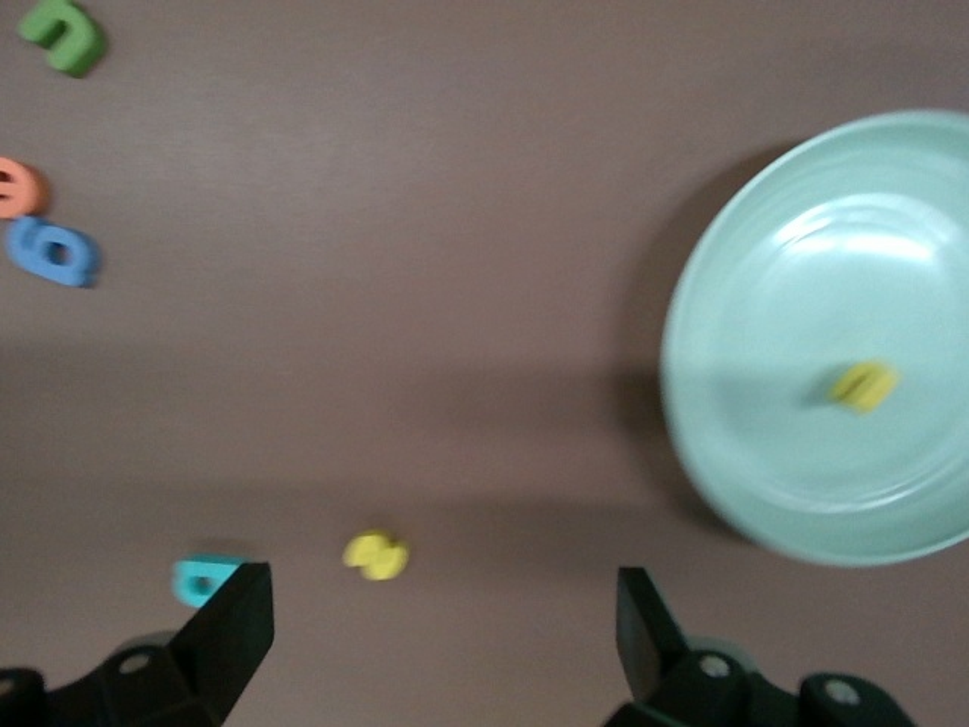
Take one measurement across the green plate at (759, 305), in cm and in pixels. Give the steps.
Actual span: about 18.9 cm
Edge pixels: (814, 138), (814, 562)
Apparent span = 562 - 138 = 424 px
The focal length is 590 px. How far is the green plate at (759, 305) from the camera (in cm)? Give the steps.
Distance from the camera = focal length * actual span / apparent span = 590 * 18.9 / 424 = 26.3 cm
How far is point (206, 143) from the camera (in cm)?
25.7
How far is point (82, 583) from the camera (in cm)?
28.9
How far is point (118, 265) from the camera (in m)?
0.26
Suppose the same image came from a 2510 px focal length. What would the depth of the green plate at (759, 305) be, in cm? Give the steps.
Distance from the camera = focal length * actual span / apparent span = 2510 * 18.9 / 424 = 111.9 cm
